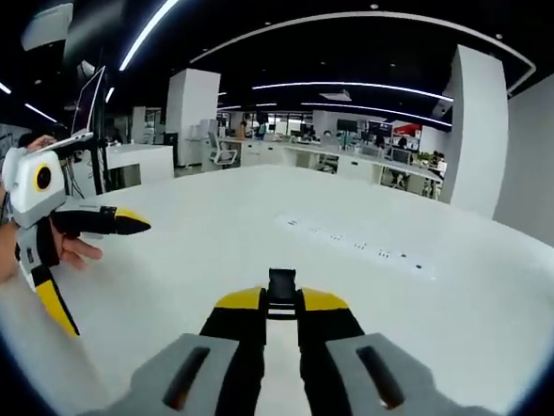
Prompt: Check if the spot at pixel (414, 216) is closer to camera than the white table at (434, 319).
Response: no

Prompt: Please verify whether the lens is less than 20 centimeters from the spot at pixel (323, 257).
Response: no

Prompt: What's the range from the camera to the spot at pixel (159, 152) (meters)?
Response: approx. 1.682 meters

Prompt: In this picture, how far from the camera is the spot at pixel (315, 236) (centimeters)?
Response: approx. 31.3 centimeters

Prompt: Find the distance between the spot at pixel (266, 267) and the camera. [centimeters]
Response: approx. 23.3 centimeters

